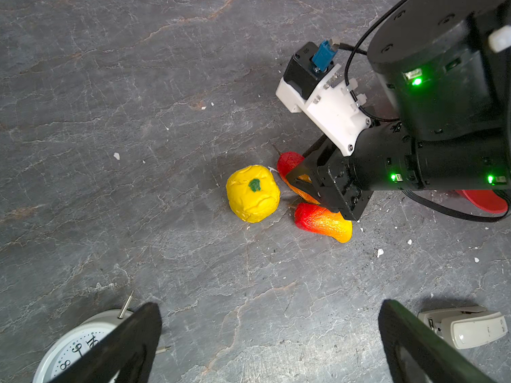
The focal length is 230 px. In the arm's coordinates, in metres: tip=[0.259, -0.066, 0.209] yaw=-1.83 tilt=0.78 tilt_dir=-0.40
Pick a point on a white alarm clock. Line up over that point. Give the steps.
White alarm clock: pixel (85, 335)
Where the gripper would land: (245, 284)
Error right in the picture ≈ -0.150 m
Error up in the picture ≈ -0.037 m
Picture right, in the arm's axes = (cos(yaw), sin(yaw)) = (cos(-1.83), sin(-1.83)) = (-0.256, -0.967)
Picture up, in the arm's axes = (-sin(yaw), cos(yaw)) = (0.967, -0.256)
Move = error right · picture right + error up · picture up = -0.150 · (-0.256, -0.967) + (-0.037) · (0.967, -0.256) = (0.003, 0.155) m
Goal = tip + move = (0.259, -0.066) + (0.003, 0.155) = (0.262, 0.089) m
Distance to move = √(0.003² + 0.155²) = 0.155 m
Already lined up (within 0.02 m)? 0.155 ≥ 0.02, so no
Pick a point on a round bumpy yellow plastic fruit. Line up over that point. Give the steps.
Round bumpy yellow plastic fruit: pixel (252, 189)
Where the gripper would land: (245, 284)
Error right in the picture ≈ 0.002 m
Error up in the picture ≈ 0.096 m
Picture right, in the arm's axes = (cos(yaw), sin(yaw)) = (cos(-1.83), sin(-1.83)) = (-0.256, -0.967)
Picture up, in the arm's axes = (-sin(yaw), cos(yaw)) = (0.967, -0.256)
Move = error right · picture right + error up · picture up = 0.002 · (-0.256, -0.967) + 0.096 · (0.967, -0.256) = (0.092, -0.027) m
Goal = tip + move = (0.259, -0.066) + (0.092, -0.027) = (0.351, -0.093) m
Distance to move = √(0.092² + (-0.027)²) = 0.096 m
Already lined up (within 0.02 m)? 0.096 ≥ 0.02, so no
